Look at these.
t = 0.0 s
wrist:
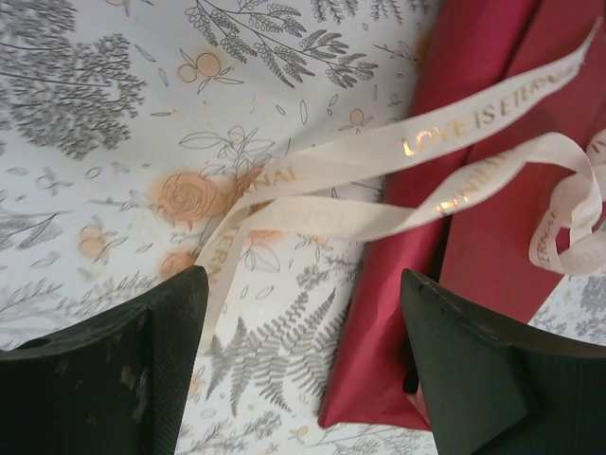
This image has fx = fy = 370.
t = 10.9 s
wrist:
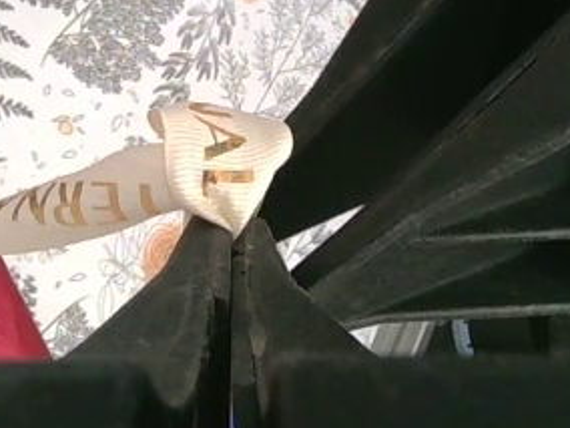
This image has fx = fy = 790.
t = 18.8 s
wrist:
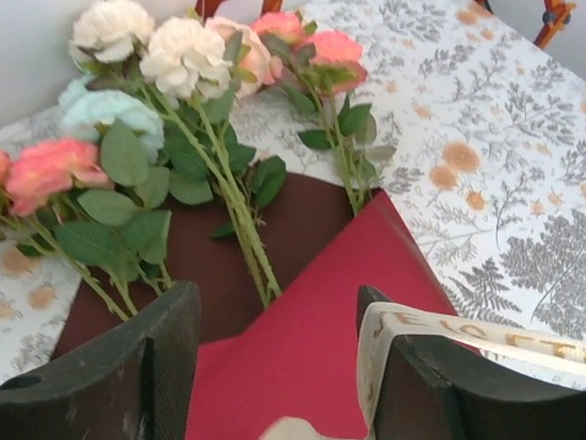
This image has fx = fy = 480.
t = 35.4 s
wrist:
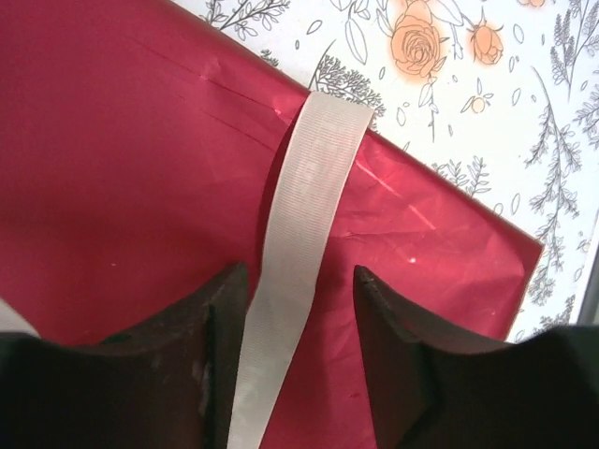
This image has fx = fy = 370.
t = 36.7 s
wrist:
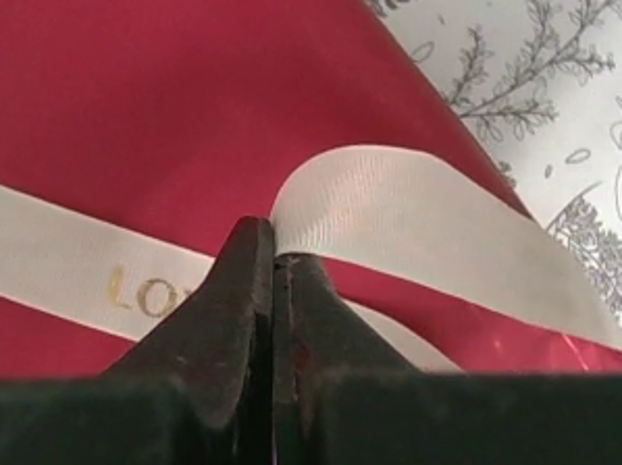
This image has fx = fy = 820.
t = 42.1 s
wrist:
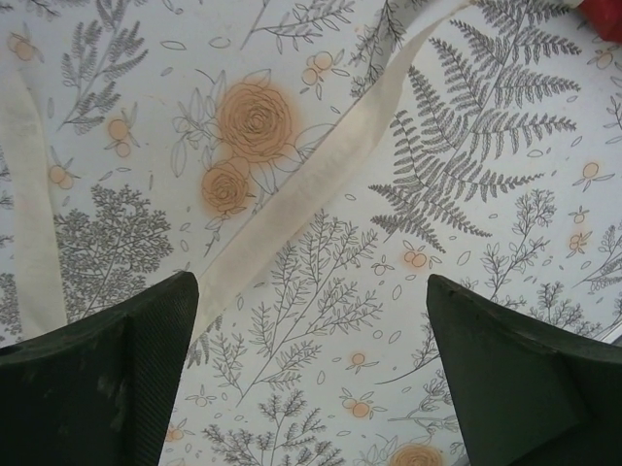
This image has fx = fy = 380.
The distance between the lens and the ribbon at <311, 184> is 219 mm.
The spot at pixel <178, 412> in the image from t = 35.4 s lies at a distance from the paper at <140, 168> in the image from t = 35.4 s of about 85 mm.
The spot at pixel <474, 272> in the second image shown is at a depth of 173 mm.
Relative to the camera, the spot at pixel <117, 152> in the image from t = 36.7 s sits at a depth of 194 mm.
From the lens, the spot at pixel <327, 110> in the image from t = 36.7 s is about 203 mm away.
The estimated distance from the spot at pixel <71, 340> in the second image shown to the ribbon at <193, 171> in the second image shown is 259 mm.
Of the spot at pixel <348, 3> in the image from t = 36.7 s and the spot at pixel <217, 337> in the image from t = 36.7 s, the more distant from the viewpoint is the spot at pixel <348, 3> in the image from t = 36.7 s.
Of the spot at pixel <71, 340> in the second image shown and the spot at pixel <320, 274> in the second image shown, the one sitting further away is the spot at pixel <71, 340> in the second image shown.
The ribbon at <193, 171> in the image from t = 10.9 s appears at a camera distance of 146 mm.
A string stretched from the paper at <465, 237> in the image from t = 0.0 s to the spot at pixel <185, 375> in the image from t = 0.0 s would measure 191 mm.
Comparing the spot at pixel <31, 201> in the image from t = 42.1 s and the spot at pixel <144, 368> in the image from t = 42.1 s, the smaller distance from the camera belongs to the spot at pixel <144, 368> in the image from t = 42.1 s.
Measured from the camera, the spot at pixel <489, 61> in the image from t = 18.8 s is 617 mm away.
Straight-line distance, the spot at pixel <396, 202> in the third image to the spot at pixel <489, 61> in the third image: 282 mm.
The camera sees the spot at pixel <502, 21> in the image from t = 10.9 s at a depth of 167 mm.
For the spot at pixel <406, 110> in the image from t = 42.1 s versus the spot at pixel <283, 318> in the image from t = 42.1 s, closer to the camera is the spot at pixel <406, 110> in the image from t = 42.1 s.
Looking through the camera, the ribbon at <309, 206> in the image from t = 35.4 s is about 139 mm away.
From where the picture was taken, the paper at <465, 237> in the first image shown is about 238 mm away.
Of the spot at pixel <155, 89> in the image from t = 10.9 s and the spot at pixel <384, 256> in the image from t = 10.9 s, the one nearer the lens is the spot at pixel <384, 256> in the image from t = 10.9 s.
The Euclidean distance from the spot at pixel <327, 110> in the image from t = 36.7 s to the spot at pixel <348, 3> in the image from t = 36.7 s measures 30 mm.
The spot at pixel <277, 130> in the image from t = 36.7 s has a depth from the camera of 201 mm.
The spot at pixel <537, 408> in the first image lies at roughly 60 mm from the camera.
